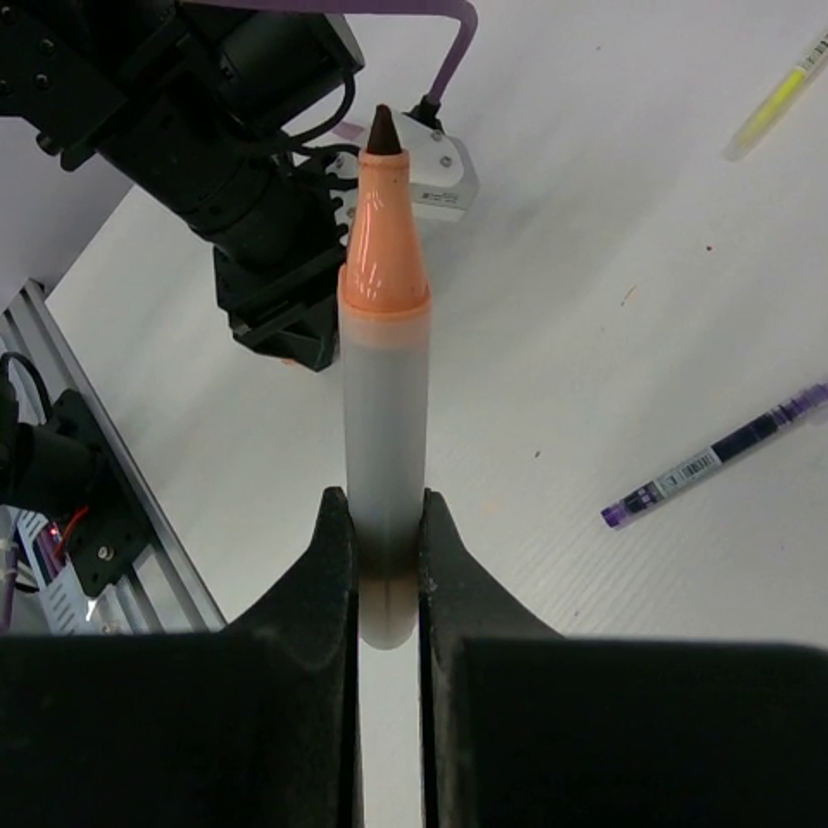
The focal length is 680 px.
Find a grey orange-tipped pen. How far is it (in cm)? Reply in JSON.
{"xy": [383, 297], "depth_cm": 9.5}
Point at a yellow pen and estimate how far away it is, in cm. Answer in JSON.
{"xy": [775, 102], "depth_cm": 35.1}
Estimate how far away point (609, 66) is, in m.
0.417
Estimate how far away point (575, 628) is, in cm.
31.4
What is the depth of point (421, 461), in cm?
11.6
